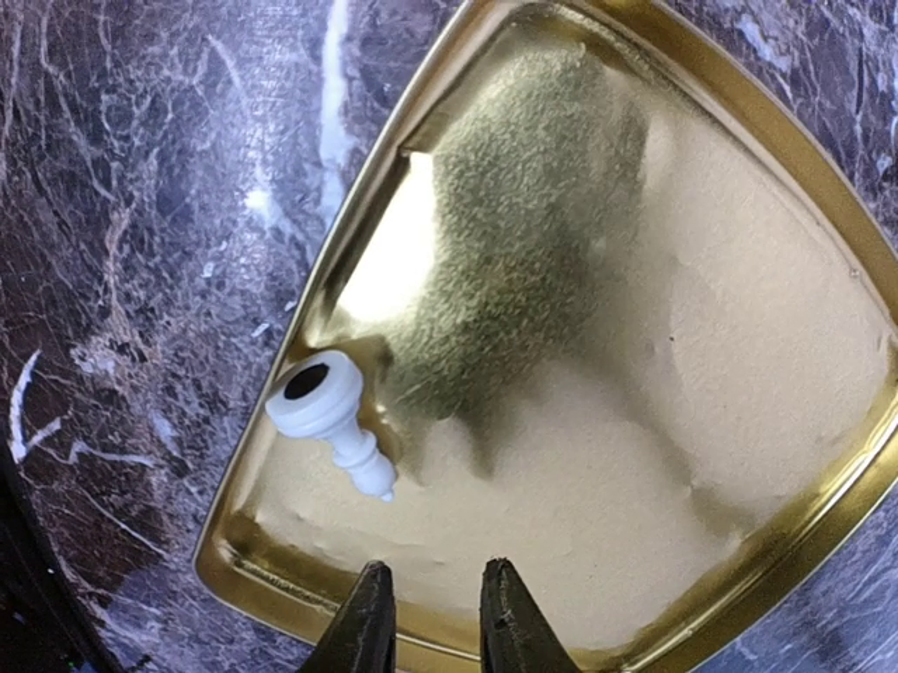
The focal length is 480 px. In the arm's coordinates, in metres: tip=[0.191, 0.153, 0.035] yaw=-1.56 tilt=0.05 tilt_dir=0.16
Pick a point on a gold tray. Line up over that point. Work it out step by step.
Gold tray: at (459, 314)
Spot straight below the gripper: (438, 510)
Offset right in the picture ≈ 0.005 m
Offset up in the picture ≈ 0.051 m
Picture right, in the arm's axes = (cos(yaw), sin(yaw)) = (cos(-1.56), sin(-1.56)) = (0.011, -1.000)
Picture up, in the arm's axes = (-sin(yaw), cos(yaw)) = (1.000, 0.011)
Move = offset right × picture right + offset up × picture up = 0.005 × (0.011, -1.000) + 0.051 × (1.000, 0.011) = (0.051, -0.004) m
New position = tip + move = (0.191, 0.153) + (0.051, -0.004) = (0.242, 0.149) m
Distance to move = √(0.051² + (-0.004)²) = 0.051 m
Lined up already (within 0.02 m)? 0.051 ≥ 0.02, so no
